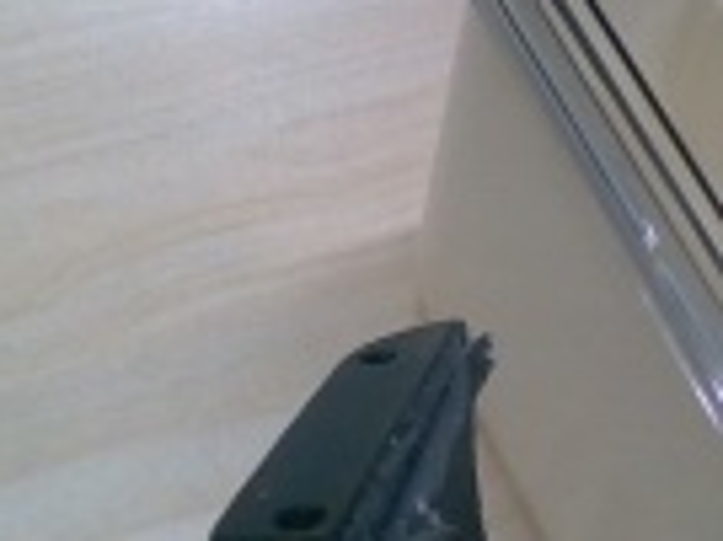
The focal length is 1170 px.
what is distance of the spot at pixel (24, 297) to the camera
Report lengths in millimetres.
Looks like 203 millimetres.
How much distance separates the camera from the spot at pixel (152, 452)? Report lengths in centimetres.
About 19.1 centimetres from the camera.
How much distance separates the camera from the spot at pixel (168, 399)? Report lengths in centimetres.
I'd say 19.6 centimetres.
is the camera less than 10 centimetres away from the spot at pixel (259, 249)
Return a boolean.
False
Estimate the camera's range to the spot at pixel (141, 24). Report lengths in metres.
Approximately 0.237 metres.
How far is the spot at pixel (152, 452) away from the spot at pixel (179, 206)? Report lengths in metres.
0.046 metres or so.
